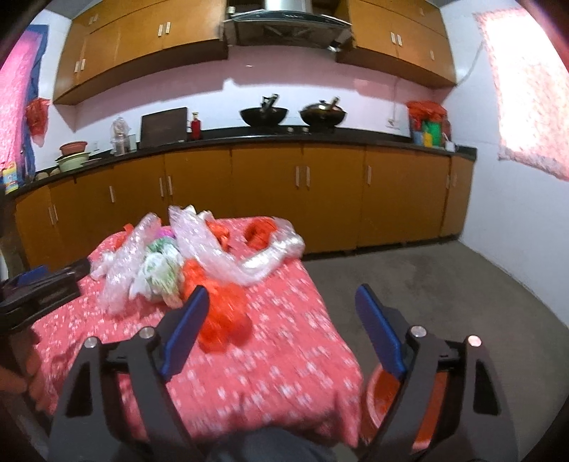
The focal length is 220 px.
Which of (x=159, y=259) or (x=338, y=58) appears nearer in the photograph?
(x=159, y=259)

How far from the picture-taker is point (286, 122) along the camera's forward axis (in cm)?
157.0

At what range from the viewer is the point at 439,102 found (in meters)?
1.507

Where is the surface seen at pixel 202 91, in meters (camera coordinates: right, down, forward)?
(-0.639, -1.115, 1.390)

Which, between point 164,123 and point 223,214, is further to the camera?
point 164,123

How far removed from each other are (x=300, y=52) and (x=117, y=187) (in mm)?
1711

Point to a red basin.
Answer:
(387,401)

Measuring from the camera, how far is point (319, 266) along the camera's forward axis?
135.3cm

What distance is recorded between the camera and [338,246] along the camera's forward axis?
140.0cm

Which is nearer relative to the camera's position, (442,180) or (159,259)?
(159,259)

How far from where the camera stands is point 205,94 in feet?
4.603

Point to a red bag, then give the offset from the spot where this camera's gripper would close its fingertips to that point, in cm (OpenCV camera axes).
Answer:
(221, 316), offset (-7.1, 5.8, 9.5)

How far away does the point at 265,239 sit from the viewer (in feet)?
1.405

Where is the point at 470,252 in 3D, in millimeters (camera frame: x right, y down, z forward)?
(1620, 176, 1370)

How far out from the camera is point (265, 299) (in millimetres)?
323

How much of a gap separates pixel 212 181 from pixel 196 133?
635 millimetres

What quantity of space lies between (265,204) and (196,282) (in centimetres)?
97.0

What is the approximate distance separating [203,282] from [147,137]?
1698mm

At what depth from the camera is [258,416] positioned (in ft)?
0.524
